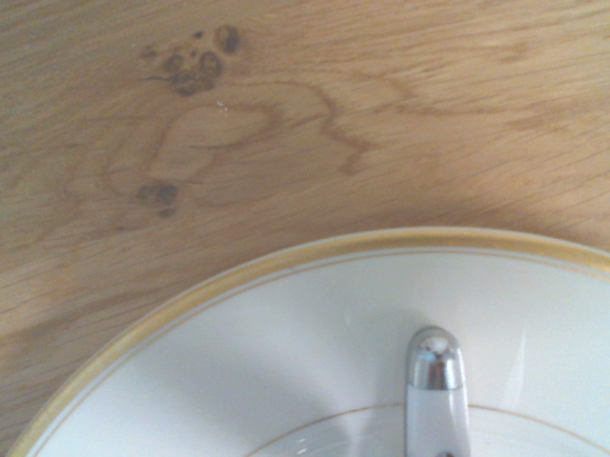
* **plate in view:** yes
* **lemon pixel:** not in this picture
